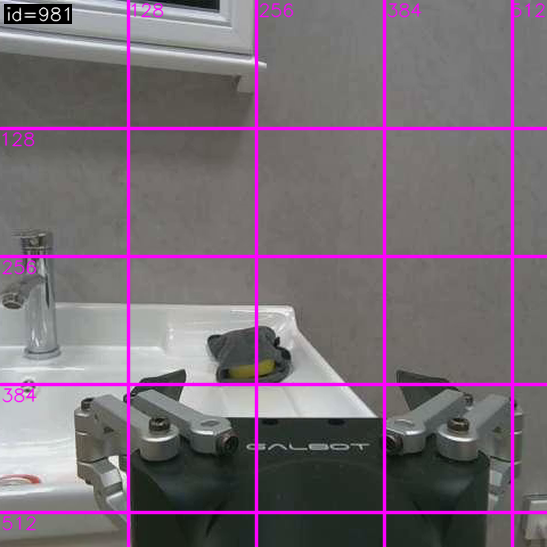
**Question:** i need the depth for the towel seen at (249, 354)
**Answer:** ~622 mm

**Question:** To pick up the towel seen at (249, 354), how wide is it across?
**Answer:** ~105 mm

